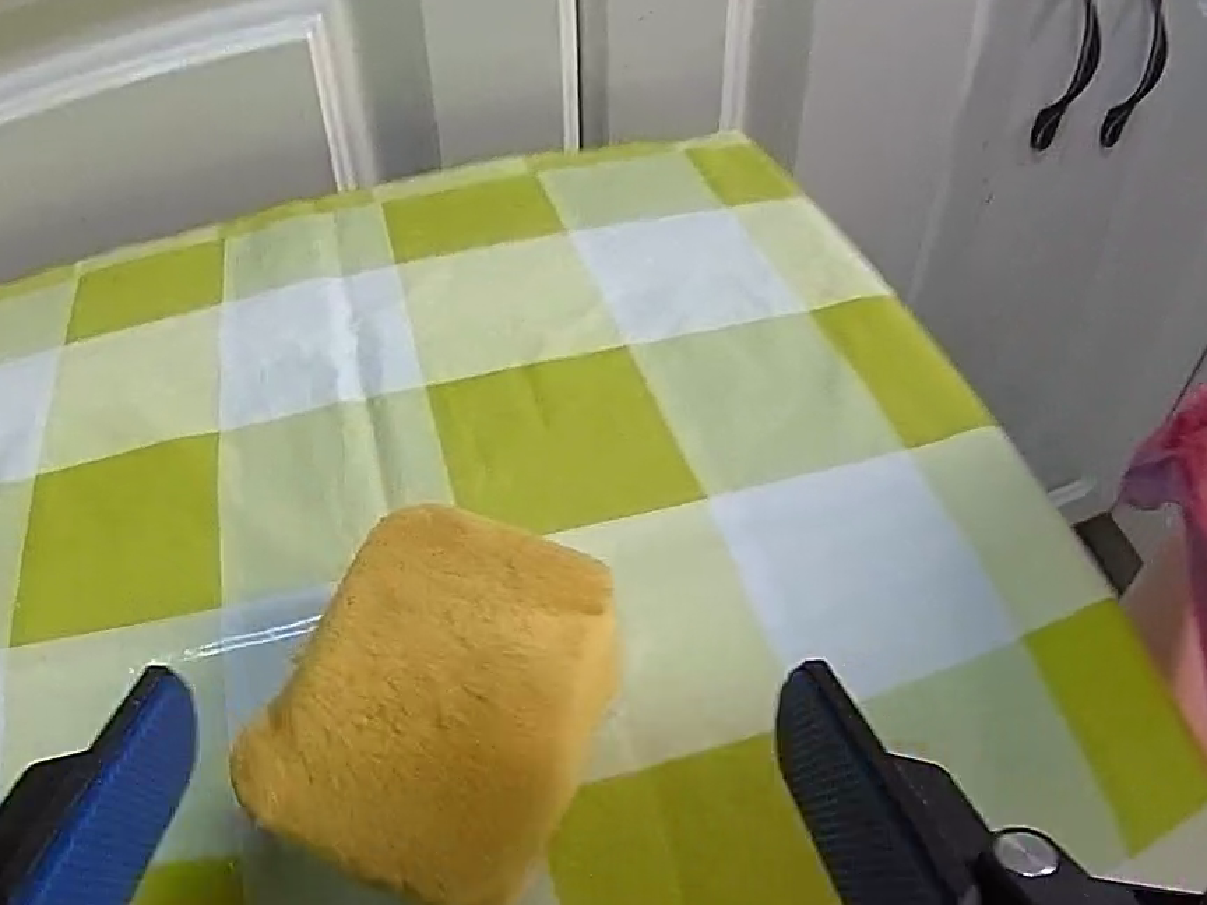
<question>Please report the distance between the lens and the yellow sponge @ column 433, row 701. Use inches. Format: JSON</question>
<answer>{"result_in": 5.3}</answer>
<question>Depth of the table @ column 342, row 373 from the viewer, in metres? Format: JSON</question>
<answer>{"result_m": 0.233}</answer>
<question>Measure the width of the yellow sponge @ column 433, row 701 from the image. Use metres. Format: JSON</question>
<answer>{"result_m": 0.051}</answer>
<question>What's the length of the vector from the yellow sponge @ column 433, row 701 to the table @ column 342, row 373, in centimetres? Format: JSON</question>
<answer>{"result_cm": 12.1}</answer>
